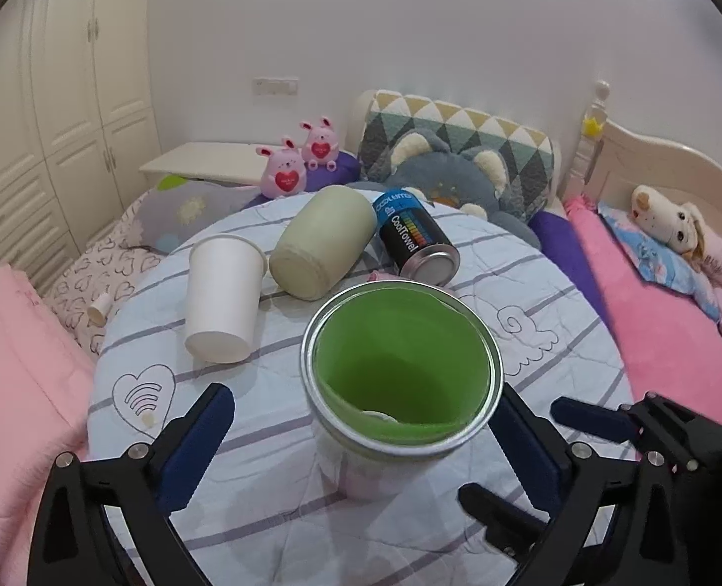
> Can you tell me which is farther away, point (281, 68) or point (315, 210)?
Point (281, 68)
> closer to camera: point (552, 438) or the white paper cup at (225, 299)?
Point (552, 438)
> What's the depth to point (304, 524)?
Around 5.8 inches
